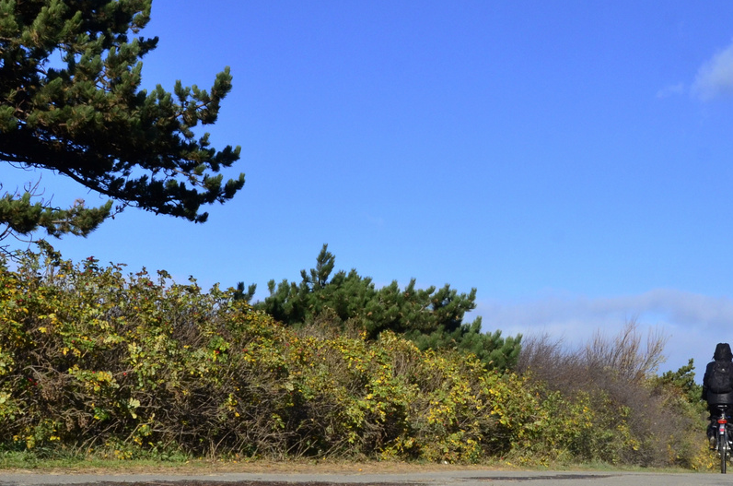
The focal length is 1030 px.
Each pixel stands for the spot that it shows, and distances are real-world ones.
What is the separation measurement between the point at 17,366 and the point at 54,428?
100cm

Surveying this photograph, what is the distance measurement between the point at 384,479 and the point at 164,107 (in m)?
9.39

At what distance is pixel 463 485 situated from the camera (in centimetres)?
1249

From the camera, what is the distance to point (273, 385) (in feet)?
54.0

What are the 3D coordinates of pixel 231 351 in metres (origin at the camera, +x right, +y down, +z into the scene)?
(-2.05, 1.68, 16.11)

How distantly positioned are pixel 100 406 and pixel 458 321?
66.1 feet

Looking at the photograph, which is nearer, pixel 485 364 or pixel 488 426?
pixel 488 426

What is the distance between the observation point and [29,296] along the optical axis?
13346 millimetres

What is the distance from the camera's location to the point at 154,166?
20842 millimetres

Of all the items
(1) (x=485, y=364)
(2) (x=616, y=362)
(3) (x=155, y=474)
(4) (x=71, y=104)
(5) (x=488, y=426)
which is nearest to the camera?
(3) (x=155, y=474)

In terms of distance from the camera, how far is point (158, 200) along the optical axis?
20937 mm

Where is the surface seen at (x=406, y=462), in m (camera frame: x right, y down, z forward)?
(0.77, 4.18, 19.50)

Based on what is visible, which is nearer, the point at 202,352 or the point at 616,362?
the point at 202,352

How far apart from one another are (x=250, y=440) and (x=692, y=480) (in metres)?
7.24

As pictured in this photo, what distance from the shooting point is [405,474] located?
1566 cm

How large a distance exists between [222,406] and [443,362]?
284 inches

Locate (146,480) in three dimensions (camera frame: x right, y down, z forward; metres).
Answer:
(-2.31, 2.53, 11.15)

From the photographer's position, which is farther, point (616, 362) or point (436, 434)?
point (616, 362)

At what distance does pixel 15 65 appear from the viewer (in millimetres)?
19056

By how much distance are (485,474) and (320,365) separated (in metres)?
3.51

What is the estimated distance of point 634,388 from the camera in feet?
106

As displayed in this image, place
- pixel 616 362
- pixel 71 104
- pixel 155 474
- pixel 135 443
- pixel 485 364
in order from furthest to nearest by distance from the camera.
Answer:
1. pixel 616 362
2. pixel 485 364
3. pixel 71 104
4. pixel 135 443
5. pixel 155 474

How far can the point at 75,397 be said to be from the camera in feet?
45.3
